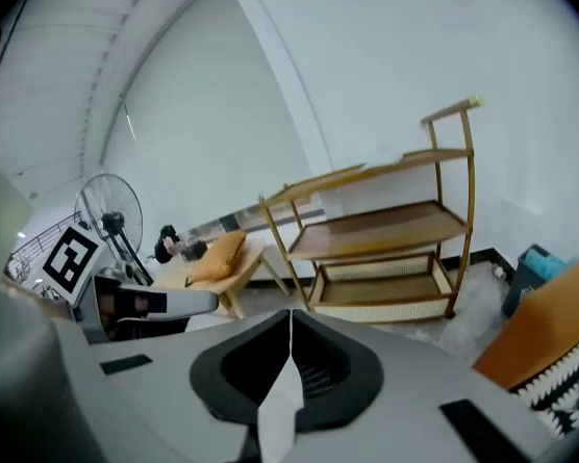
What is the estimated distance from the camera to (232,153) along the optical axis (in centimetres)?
98.7

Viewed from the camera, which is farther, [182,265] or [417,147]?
[182,265]

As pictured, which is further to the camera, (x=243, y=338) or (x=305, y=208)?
(x=305, y=208)

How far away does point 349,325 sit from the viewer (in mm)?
71

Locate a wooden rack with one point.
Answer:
(387, 228)

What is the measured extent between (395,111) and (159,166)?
6.403ft

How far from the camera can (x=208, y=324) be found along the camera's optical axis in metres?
1.008

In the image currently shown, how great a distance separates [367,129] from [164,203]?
2.023m

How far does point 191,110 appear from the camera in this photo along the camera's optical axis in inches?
36.33

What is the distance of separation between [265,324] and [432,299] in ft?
2.243

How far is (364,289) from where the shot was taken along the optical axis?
774 mm

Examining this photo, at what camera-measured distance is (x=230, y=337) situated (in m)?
0.060

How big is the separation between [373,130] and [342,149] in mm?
158

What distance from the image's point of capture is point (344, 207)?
0.729 m

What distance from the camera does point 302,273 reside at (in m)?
1.007

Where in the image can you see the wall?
(396,56)

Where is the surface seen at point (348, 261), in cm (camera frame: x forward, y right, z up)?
(83.6, 32.9, -16.8)

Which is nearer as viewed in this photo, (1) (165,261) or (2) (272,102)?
(2) (272,102)

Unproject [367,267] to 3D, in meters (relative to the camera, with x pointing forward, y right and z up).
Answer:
(0.803, 0.430, -0.201)
